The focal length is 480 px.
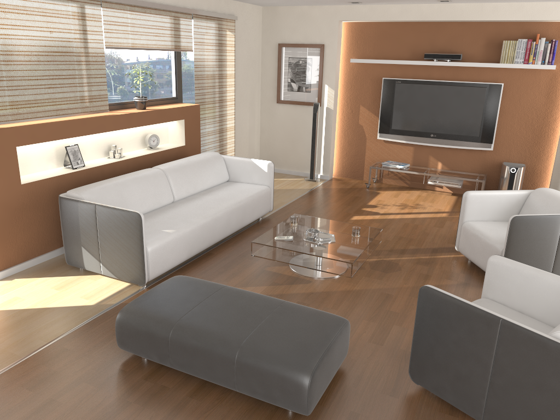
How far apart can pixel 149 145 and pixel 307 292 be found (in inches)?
109

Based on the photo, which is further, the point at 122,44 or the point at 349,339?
the point at 122,44

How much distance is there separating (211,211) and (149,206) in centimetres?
59

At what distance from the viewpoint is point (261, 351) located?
8.33 ft

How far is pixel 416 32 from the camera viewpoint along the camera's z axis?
21.9ft

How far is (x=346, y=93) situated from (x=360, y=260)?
4.02 meters

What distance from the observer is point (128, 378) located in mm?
2813

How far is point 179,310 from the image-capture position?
2890 millimetres

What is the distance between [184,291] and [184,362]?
20.4 inches

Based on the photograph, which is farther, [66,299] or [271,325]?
[66,299]

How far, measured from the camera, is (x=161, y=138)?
233 inches

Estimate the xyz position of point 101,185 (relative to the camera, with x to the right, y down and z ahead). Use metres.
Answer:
(-1.54, -0.21, 4.17)

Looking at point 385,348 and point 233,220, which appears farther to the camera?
point 233,220

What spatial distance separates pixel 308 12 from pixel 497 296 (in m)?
5.30

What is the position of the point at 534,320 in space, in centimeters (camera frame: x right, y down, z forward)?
(150, 65, 285)

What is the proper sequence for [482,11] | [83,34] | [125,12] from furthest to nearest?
[482,11] → [125,12] → [83,34]

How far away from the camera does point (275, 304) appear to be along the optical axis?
2.99 metres

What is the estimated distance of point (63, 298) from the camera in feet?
12.1

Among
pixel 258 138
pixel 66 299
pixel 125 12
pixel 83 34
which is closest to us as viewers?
pixel 66 299

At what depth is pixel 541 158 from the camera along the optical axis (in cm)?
640

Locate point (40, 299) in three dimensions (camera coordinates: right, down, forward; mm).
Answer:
(-1812, 677, 3674)

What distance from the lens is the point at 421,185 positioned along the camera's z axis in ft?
23.6

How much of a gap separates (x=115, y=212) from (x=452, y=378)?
263cm
